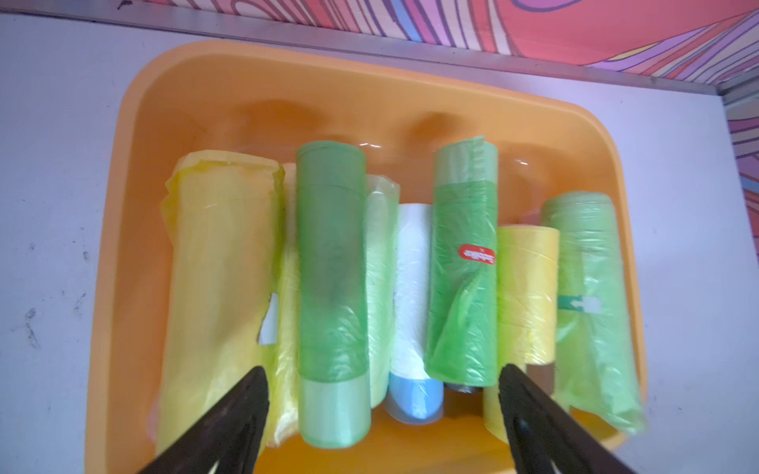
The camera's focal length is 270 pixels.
<question>In this image, how far are the gripper's fingertips from the fat yellow roll located at (218, 266), in inches? Just the number.</question>
<answer>3.3</answer>
<question>Gripper tips nearest to the storage box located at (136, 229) or the red-labelled green roll located at (463, 307)?</question>
<answer>red-labelled green roll</answer>
<question>My hand camera: how far up or down to the darker green roll located at (332, 266) from my aim, in inches? Just the number. Count up as positive.</question>
<answer>0.4</answer>
<question>Robot, is the crinkly green roll located at (591, 307) under 3.8 inches from your finger tips? Return a boolean.</question>
<answer>false</answer>
<question>Which way should I jog the tool to line it up with the slim yellow roll located at (528, 287), left or right?</question>
<answer>right</answer>
<question>Forward distance along the gripper's axis, fingertips to the white roll located at (412, 287), in inches? Just the number.</question>
<answer>3.6</answer>
<question>How much lateral travel brings the tool tip in line with the white roll located at (412, 287), in inches? Just the number. Positive means right.</question>
<answer>0.9</answer>
<question>Given the gripper's current pointing direction, how far ahead of the fingertips is the pale lime roll located at (381, 287), in inches? Just the number.</question>
<answer>3.3</answer>
